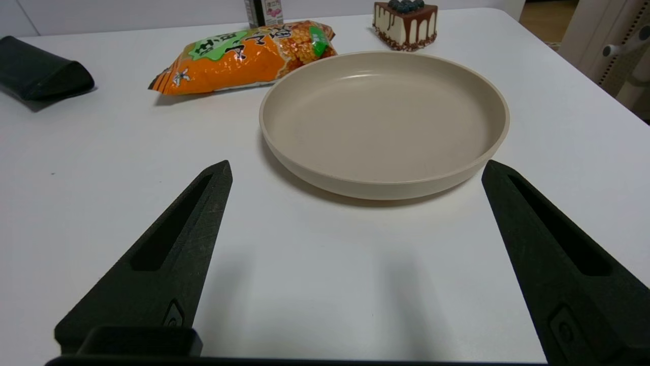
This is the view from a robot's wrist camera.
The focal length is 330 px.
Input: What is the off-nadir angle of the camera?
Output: roughly 48 degrees
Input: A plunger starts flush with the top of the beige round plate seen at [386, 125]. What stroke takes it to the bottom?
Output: roughly 2.7 centimetres
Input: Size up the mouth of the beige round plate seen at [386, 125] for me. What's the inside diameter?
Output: roughly 20.5 centimetres
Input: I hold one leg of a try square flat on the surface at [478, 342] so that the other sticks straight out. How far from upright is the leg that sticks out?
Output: roughly 0 degrees
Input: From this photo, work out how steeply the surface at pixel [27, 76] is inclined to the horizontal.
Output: roughly 18 degrees
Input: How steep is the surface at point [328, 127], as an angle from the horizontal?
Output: roughly 3 degrees
